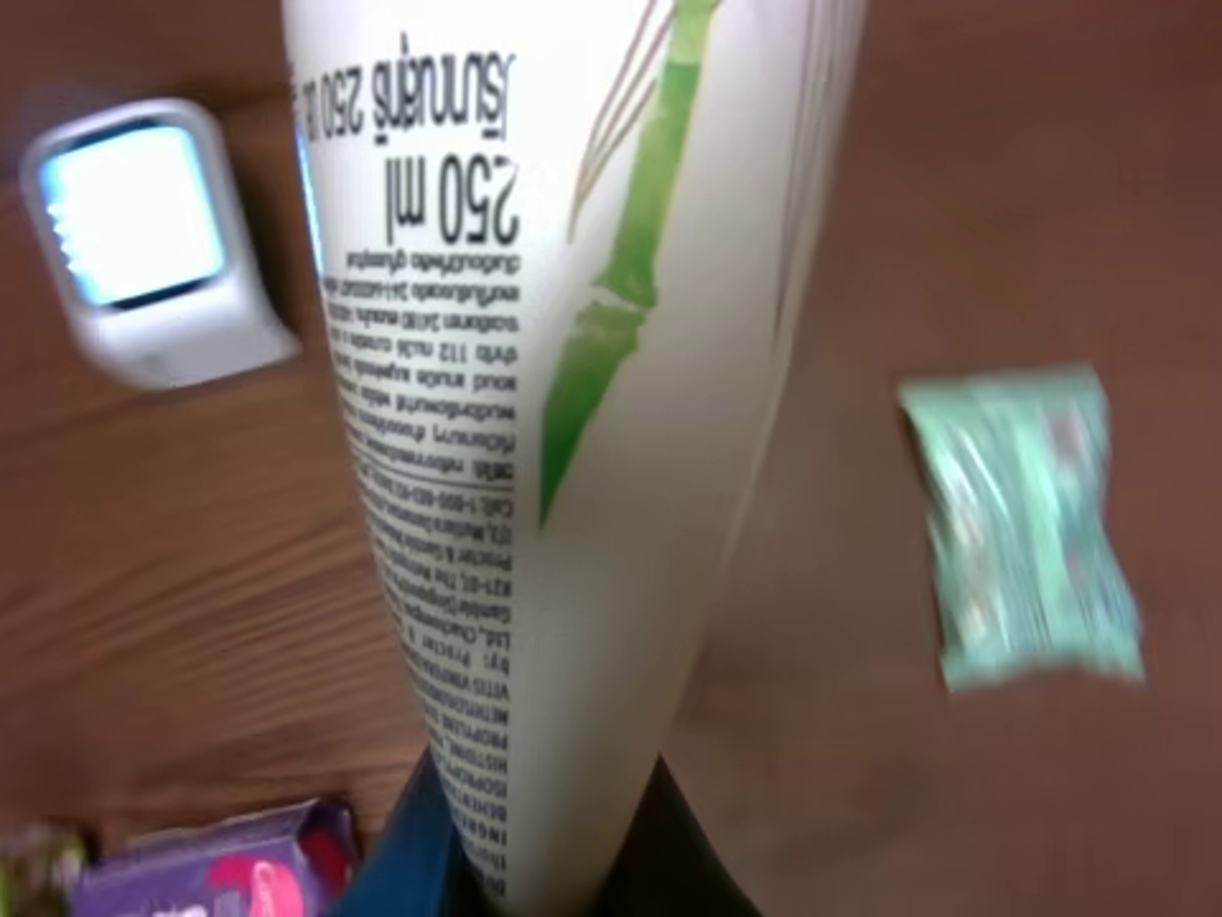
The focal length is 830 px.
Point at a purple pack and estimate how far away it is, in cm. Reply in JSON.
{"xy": [268, 864], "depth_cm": 35.1}
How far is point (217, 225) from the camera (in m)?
0.396
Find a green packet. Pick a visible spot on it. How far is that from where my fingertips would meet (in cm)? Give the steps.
Where the fingertips would meet: at (537, 758), depth ≈ 9.5 cm
Green packet: at (1037, 599), depth ≈ 36.3 cm
Ahead = object depth − fingertip depth = 36.3 − 9.5 = 26.8 cm
Right of the fingertips ≈ 22.1 cm
Down from the fingertips ≈ 2.9 cm
Distance = √(ahead² + right² + down²) = √(26.8² + 22.1² + 2.9²) = 34.9 cm
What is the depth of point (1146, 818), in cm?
35.5
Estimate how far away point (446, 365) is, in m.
0.055
